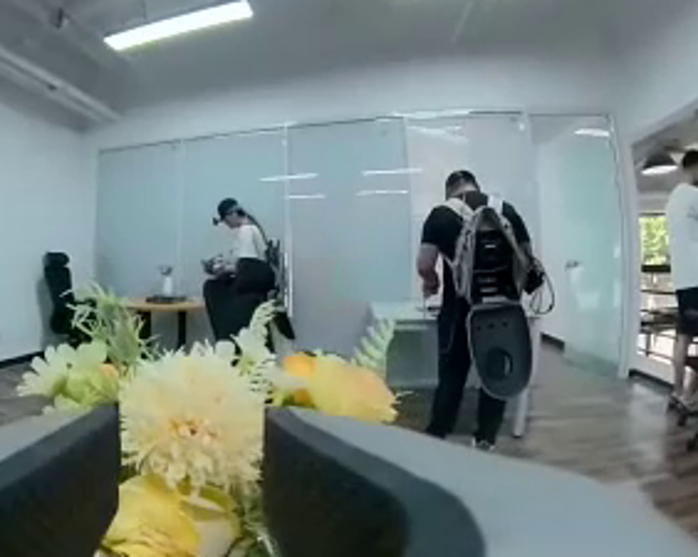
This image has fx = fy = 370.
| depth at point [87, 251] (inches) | 147.9 |
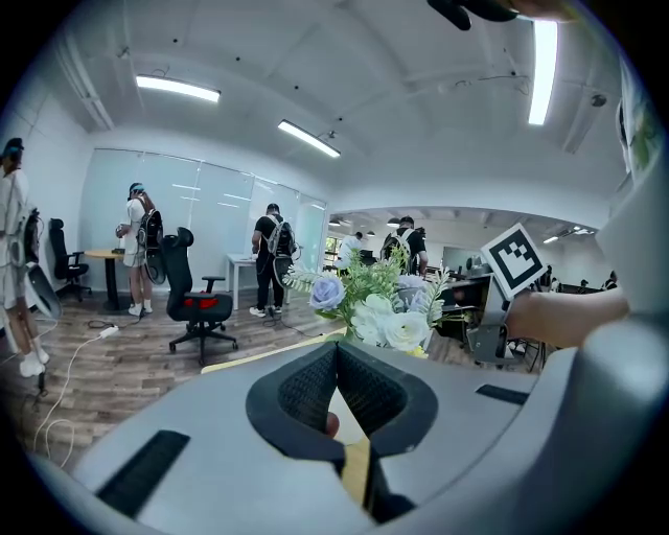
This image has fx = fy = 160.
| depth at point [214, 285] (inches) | 109.3 |
